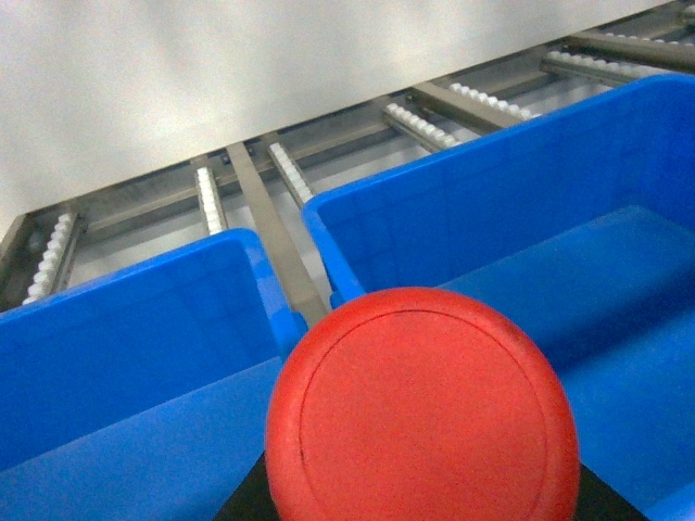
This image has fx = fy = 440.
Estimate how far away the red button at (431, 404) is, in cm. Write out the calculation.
True size: about 4.8 cm
Opposite edges: (270, 404), (568, 404)
Size in pixels = 568 - 270 = 298 px
Distance from the camera = focal length * true size / size in pixels = 440 * 4.8 / 298 = 7.1 cm
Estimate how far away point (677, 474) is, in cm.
32.0
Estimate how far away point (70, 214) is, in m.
0.895
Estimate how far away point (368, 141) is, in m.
1.031
